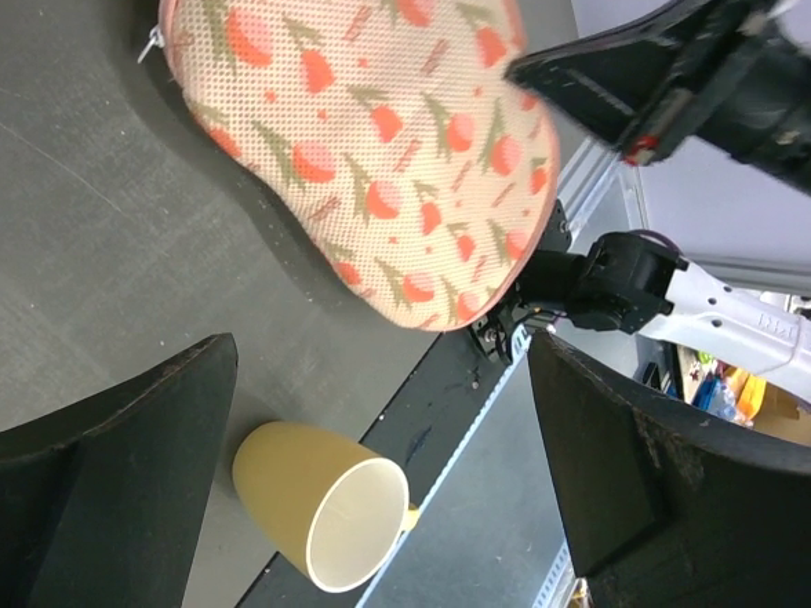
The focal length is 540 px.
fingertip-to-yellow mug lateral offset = left 0.046 meters
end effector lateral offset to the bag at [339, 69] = left 0.023 meters
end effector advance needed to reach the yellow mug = 0.019 meters
